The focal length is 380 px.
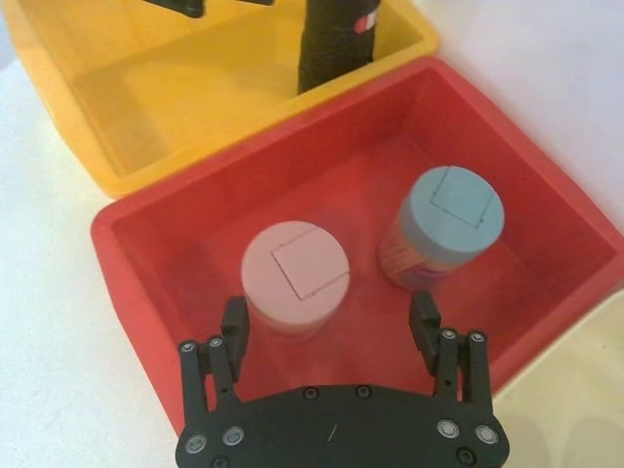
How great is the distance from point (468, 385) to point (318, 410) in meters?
0.06

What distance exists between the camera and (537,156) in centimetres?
23.0

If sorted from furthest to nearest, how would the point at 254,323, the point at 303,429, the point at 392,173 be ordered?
the point at 392,173
the point at 254,323
the point at 303,429

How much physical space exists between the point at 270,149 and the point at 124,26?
18.3cm

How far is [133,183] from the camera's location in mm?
200

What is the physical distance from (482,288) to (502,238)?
0.135 ft

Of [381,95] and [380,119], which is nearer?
[381,95]

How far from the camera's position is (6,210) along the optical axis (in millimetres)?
263

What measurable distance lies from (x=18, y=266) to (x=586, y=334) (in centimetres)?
37.4

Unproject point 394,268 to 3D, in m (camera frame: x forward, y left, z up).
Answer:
(0.240, -0.050, -0.022)

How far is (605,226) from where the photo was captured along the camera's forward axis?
21.5 centimetres

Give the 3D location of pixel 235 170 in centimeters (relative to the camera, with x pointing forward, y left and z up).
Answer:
(21.8, 4.5, 3.6)

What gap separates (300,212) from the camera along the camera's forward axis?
27.5 centimetres

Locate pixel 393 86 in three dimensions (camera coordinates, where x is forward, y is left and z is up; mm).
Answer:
(247, -52, 95)

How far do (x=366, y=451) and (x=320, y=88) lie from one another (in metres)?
0.20

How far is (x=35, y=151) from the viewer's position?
279 mm

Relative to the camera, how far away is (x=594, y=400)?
23.8 cm

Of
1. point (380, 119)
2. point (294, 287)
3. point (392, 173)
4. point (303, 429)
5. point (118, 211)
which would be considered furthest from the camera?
point (392, 173)

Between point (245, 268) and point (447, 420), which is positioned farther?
point (245, 268)

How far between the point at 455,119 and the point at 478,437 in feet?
0.69

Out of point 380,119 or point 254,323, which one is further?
point 380,119

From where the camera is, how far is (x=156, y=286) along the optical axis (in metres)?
0.22

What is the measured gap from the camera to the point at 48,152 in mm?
279
